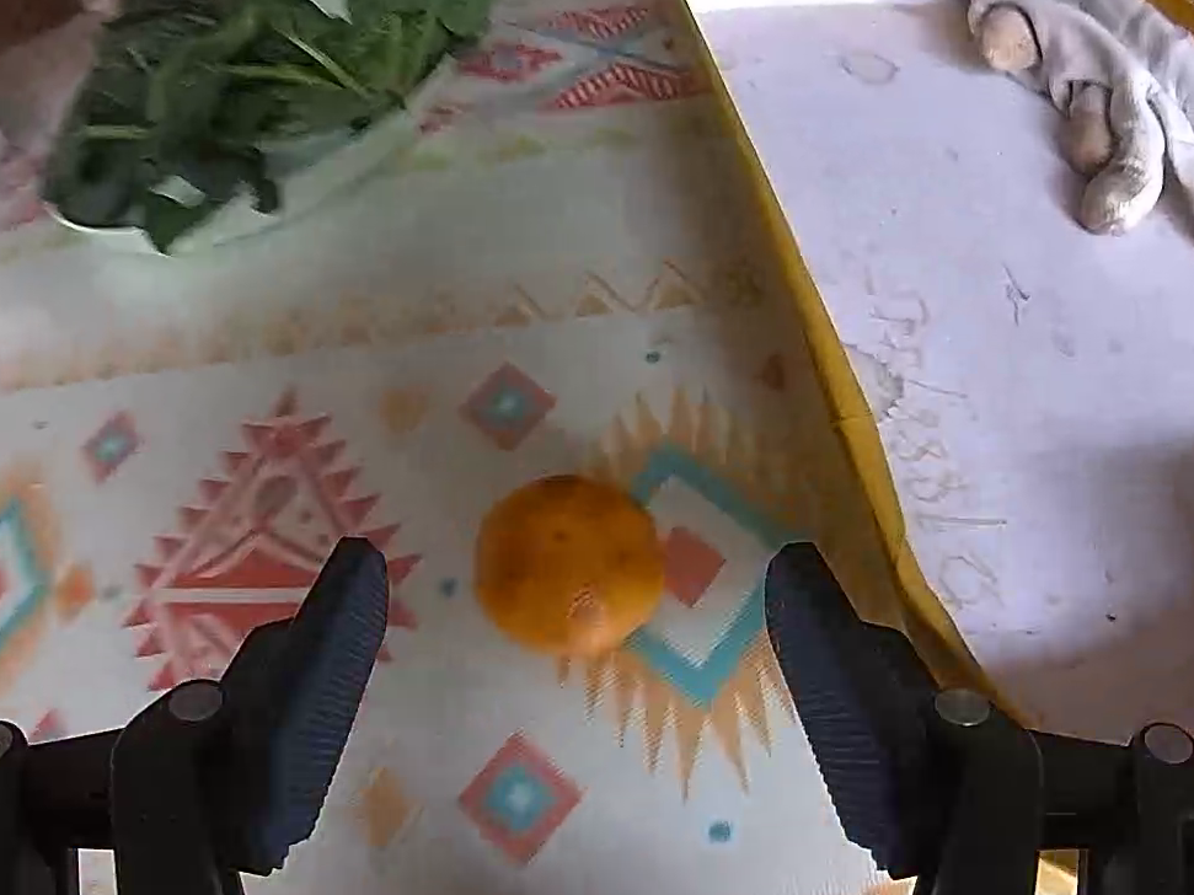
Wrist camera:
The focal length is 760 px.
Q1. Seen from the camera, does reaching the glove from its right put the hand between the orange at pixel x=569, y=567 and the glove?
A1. no

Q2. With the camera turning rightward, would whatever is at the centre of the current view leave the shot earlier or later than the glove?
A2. earlier

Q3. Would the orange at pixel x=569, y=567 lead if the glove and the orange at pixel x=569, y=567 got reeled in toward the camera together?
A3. yes

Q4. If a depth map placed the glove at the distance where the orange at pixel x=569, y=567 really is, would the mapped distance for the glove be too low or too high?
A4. too low

